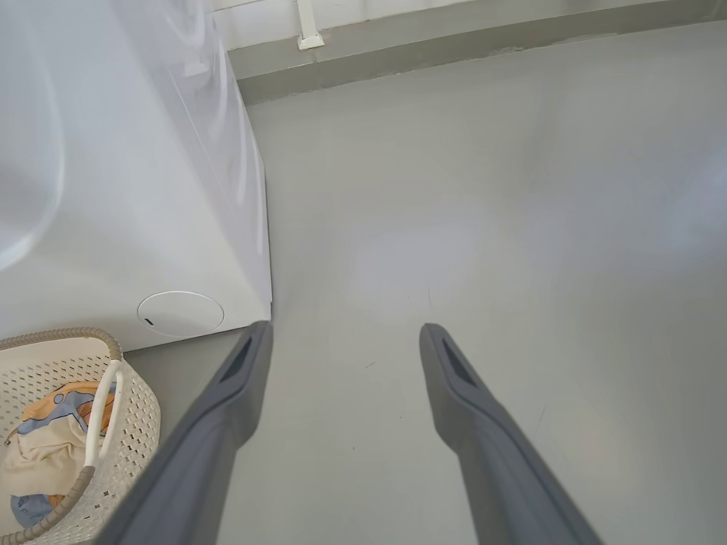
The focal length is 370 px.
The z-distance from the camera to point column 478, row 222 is 63.7 centimeters.
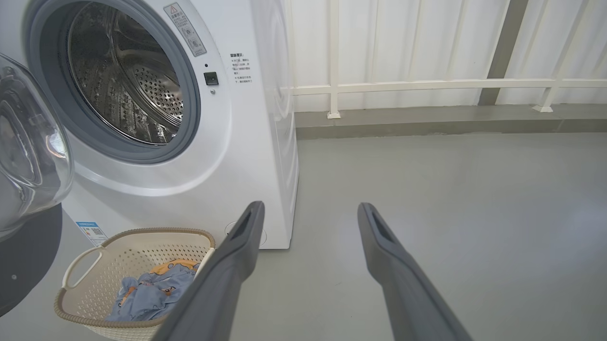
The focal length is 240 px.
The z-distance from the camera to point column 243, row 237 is 8.1 centimeters.
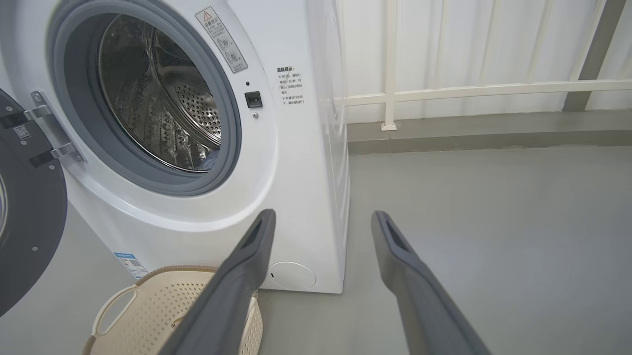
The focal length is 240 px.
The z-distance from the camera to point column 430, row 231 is 68.1 centimeters.
